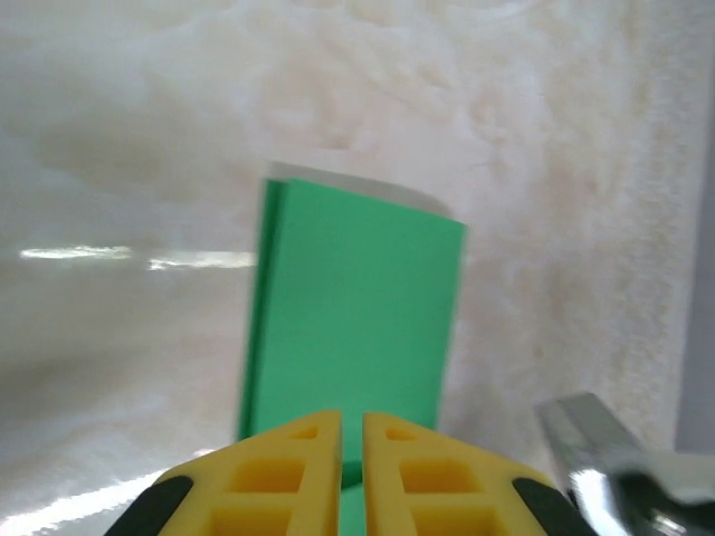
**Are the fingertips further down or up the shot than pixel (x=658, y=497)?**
up

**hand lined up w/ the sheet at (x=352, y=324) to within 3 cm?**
yep

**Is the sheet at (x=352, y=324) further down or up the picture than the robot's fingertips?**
up

